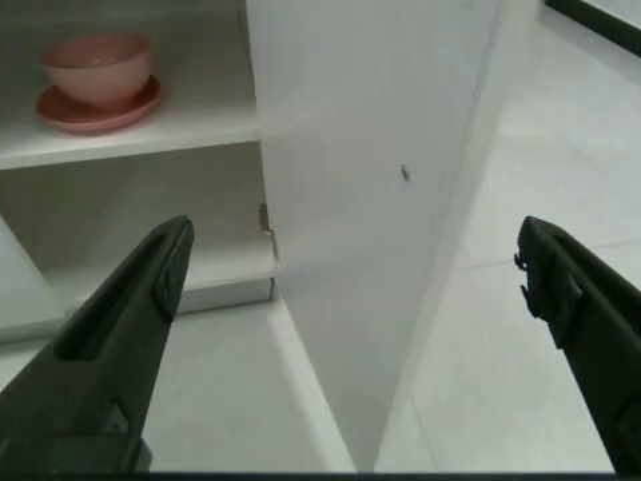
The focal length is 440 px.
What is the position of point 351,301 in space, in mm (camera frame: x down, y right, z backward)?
(59, 30, -419)

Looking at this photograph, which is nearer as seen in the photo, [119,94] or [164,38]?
[119,94]

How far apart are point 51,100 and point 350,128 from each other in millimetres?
504

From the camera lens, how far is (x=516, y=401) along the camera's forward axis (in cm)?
73.5

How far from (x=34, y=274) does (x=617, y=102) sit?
1699 millimetres

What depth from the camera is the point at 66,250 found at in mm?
810

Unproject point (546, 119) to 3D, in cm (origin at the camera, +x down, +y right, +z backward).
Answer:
(-38.1, 71.3, -134.6)

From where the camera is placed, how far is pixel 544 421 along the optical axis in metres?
0.71

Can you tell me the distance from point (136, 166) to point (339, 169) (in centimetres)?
73.6

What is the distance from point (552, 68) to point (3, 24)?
65.53 inches

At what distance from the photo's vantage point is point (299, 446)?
68.5cm

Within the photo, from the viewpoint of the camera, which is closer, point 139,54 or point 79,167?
point 139,54

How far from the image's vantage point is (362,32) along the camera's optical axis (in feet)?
0.85

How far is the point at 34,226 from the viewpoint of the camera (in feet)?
2.79

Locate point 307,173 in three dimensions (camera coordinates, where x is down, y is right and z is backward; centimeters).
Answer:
(-6.9, -1.3, -44.4)

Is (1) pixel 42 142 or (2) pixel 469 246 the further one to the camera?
(2) pixel 469 246

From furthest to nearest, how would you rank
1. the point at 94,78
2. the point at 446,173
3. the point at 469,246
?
the point at 469,246 > the point at 94,78 > the point at 446,173

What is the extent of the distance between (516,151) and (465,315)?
0.62 meters

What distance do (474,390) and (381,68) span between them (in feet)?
2.16

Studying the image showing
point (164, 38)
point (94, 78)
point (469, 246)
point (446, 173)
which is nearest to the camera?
point (446, 173)

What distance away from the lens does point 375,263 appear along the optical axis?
33.6 centimetres

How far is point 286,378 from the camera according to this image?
76.2 cm

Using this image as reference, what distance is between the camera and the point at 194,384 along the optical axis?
29.79 inches
